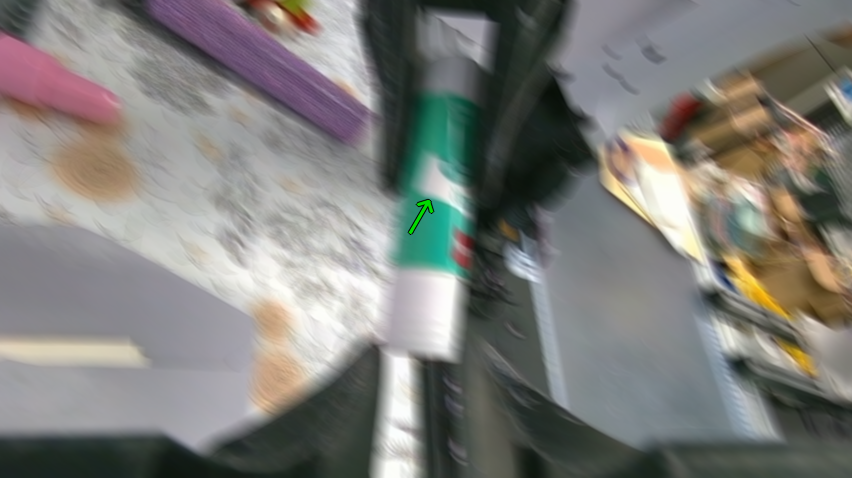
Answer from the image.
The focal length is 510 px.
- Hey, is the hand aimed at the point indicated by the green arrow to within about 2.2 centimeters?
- nope
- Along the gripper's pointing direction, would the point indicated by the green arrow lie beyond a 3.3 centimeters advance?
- nope
